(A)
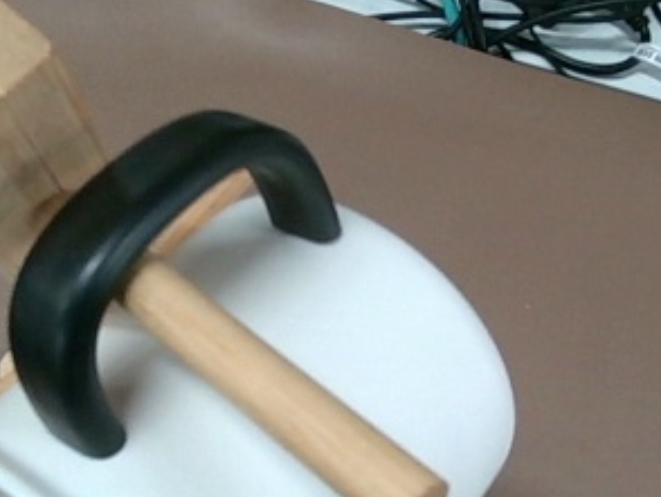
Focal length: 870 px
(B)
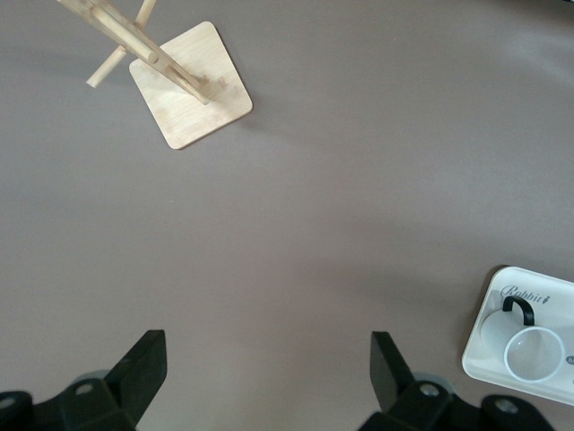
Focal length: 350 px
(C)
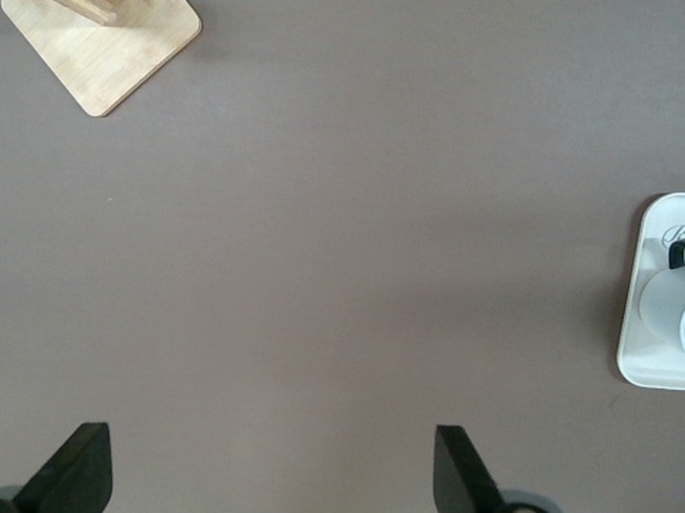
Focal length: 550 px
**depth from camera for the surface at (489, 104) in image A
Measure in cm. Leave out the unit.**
50.6

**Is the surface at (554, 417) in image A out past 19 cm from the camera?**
yes

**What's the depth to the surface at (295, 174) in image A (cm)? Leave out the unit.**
15.3

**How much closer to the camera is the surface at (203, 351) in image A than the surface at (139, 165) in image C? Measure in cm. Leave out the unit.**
48.1

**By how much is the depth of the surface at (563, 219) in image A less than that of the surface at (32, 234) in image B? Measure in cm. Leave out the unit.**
15.1

